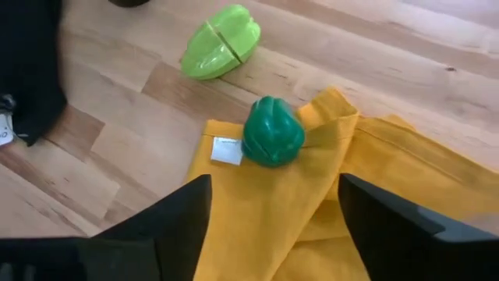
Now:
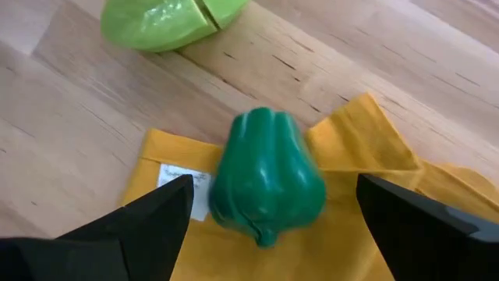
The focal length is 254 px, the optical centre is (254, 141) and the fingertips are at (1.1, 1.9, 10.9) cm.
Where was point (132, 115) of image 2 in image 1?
[195, 116]
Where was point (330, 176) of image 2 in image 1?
[312, 132]
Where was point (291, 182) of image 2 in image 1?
[281, 126]
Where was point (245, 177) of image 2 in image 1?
[258, 126]
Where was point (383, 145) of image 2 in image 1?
[341, 111]
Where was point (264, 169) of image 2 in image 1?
[267, 122]
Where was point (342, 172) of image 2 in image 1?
[318, 127]
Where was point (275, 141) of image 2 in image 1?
[273, 110]
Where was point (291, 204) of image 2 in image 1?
[283, 135]
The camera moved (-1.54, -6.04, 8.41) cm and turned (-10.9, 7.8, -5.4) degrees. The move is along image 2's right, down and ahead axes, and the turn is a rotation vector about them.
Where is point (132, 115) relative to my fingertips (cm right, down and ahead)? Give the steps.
In image 1: (195, 116)
Lens distortion: small
With the camera's turn undone = (195, 116) rotated by (10.9, -7.8, 5.4) degrees = (159, 56)
Parallax in y = 56 - 115 = -59 px
Pixels from centre = 56 - 141 = -85 px
Depth = (focal length × move down - pixels from centre × move ahead) / parallax = (254 × (-6.04) - (-85) × 8.41) / (-59) = (-1534.16 - (-714.85)) / (-59) = -819.31 / (-59) = 13.9 cm
Right of the camera = (x - centre x) × depth / focal length = (132 - 254) × 13.9 / 254 = -6.7 cm
Down from the camera = (y - centre y) × depth / focal length = (115 - 141) × 13.9 / 254 = -1.4 cm
Offset = (right, down, depth) - fingertips = (-6.7, -1.4, 13.9) - (1.1, 1.9, 10.9) = (-7.8, -3.3, 3.0) cm
Between the fingers? no
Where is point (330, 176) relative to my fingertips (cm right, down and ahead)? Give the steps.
In image 1: (312, 132)
Lens distortion: small
With the camera's turn undone = (312, 132) rotated by (10.9, -7.8, 5.4) degrees = (280, 87)
Parallax in y = 87 - 176 = -89 px
Pixels from centre = 87 - 141 = -54 px
Depth = (focal length × move down - pixels from centre × move ahead) / parallax = (254 × (-6.04) - (-54) × 8.41) / (-89) = (-1534.16 - (-454.14)) / (-89) = -1080.02 / (-89) = 12.1 cm
Right of the camera = (x - centre x) × depth / focal length = (330 - 254) × 12.1 / 254 = 3.6 cm
Down from the camera = (y - centre y) × depth / focal length = (176 - 141) × 12.1 / 254 = 1.7 cm
Offset = (right, down, depth) - fingertips = (3.6, 1.7, 12.1) - (1.1, 1.9, 10.9) = (2.5, -0.2, 1.2) cm
Between the fingers? maybe
